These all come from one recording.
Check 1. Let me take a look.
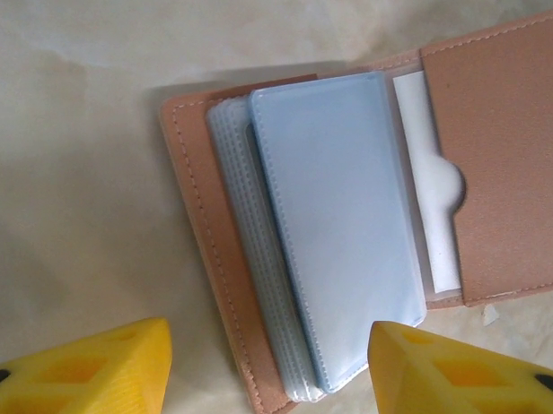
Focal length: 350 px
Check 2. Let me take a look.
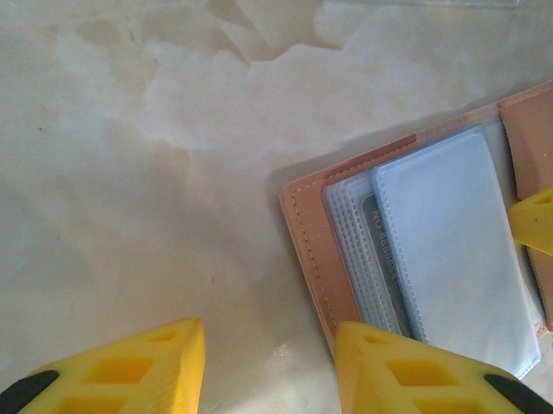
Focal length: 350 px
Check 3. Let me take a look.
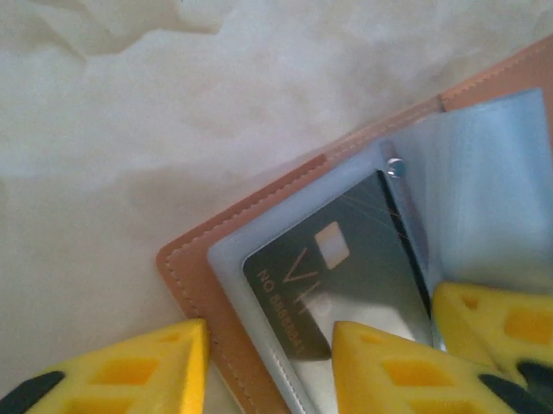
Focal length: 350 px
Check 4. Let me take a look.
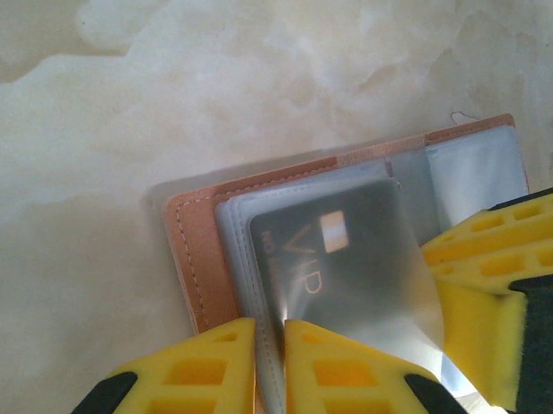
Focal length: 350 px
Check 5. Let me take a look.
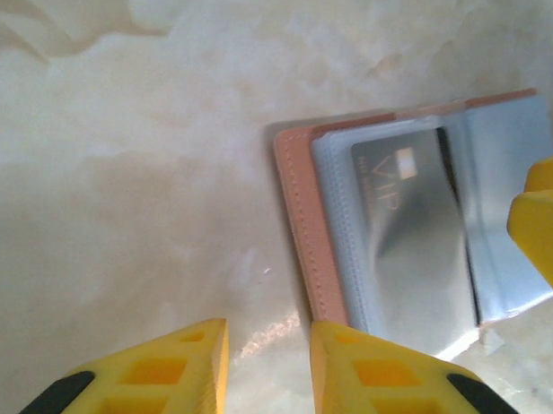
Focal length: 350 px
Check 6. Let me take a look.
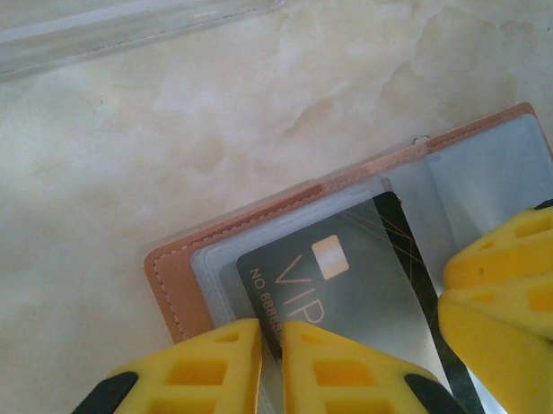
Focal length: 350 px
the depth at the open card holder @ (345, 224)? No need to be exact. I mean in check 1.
roughly 11 cm
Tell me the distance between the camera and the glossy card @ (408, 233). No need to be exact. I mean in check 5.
roughly 13 cm
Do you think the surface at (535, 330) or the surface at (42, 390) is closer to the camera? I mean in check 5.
the surface at (42, 390)
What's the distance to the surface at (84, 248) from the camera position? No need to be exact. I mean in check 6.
roughly 9 cm
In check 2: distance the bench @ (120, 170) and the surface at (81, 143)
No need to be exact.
roughly 1 cm
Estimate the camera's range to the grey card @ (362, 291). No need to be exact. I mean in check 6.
roughly 11 cm
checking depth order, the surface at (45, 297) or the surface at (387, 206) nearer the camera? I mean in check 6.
the surface at (45, 297)
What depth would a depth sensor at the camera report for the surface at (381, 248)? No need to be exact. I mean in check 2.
roughly 11 cm
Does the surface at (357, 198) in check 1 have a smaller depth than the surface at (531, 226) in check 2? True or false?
true
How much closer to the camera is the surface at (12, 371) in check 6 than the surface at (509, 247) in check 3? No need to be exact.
2 cm
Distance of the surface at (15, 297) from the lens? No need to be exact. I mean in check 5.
roughly 9 cm
